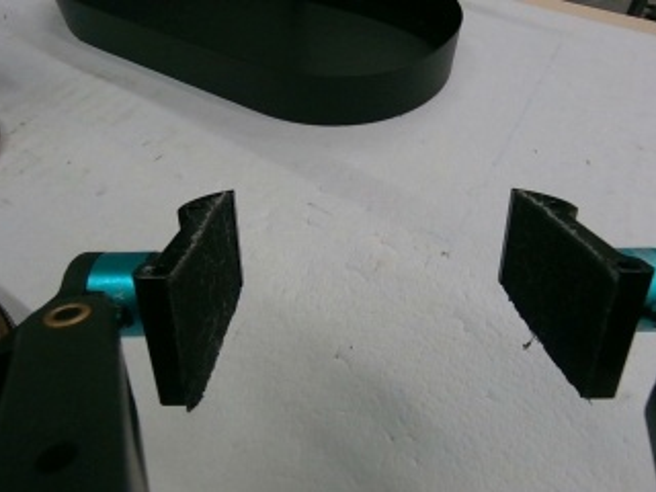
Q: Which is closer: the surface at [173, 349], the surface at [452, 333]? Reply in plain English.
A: Of the surface at [173, 349] and the surface at [452, 333], the one in front from the camera's view is the surface at [173, 349].
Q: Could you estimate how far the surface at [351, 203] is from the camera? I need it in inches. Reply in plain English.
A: The surface at [351, 203] is at a depth of 8.0 inches.
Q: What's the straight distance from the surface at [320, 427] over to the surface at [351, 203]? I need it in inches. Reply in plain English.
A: The vector from the surface at [320, 427] to the surface at [351, 203] has a length of 3.9 inches.
